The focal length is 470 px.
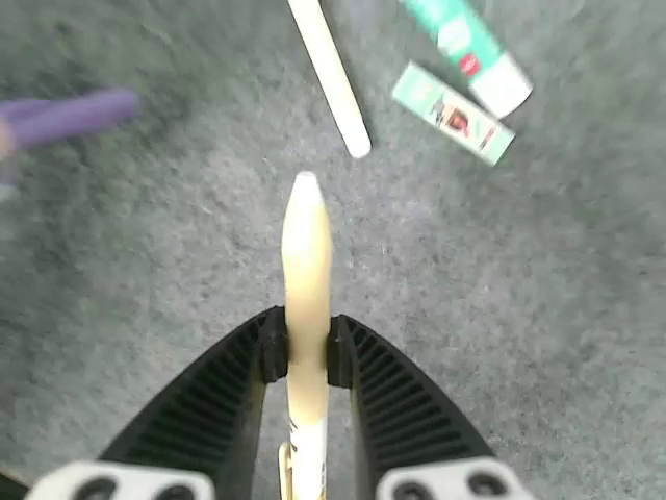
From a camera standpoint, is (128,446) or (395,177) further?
(395,177)

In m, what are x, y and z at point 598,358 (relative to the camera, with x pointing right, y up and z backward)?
(0.143, -0.061, -0.265)

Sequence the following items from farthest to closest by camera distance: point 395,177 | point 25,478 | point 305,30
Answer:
point 25,478, point 395,177, point 305,30

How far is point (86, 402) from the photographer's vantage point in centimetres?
25.4

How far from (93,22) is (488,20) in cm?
18.0

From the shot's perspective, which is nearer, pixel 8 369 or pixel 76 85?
pixel 76 85

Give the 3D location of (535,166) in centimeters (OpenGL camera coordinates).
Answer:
(9.7, 4.3, -23.8)

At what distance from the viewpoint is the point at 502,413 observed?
0.269 metres

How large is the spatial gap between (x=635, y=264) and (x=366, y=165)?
15.5cm

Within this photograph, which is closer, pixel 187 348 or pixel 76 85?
pixel 76 85

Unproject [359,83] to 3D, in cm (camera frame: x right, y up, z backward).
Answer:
(0.7, 7.9, -22.4)

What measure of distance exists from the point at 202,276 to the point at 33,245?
83 mm

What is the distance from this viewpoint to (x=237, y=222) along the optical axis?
0.236m

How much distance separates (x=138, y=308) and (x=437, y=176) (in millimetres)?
168

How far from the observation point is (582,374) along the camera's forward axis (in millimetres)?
267

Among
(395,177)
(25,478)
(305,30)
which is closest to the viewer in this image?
(305,30)

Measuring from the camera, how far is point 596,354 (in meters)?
0.265

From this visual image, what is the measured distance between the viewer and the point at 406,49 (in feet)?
0.724

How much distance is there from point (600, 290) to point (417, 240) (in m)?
0.106

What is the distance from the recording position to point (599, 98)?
9.12 inches

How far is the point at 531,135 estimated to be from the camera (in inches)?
9.22

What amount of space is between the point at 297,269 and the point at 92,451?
0.730 feet

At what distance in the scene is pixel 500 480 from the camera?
7.3 centimetres
